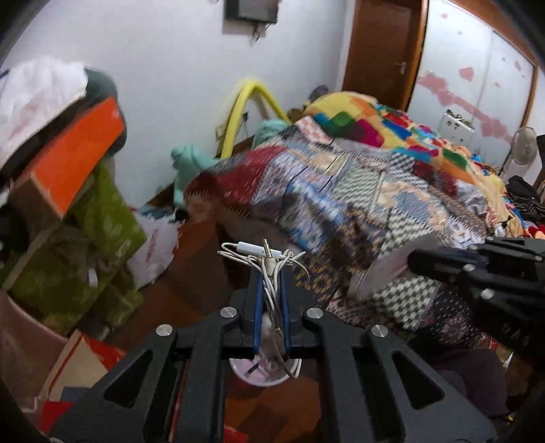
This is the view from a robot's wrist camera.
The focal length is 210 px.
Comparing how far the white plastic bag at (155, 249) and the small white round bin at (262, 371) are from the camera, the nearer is the small white round bin.
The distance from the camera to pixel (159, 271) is 77.5cm.
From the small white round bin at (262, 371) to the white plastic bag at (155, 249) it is 60.7cm.
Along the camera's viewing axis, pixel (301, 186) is 42.4cm out.
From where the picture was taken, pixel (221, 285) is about 79.4cm away.
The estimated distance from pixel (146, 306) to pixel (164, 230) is 32.5cm.
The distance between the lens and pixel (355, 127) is 78.2cm.
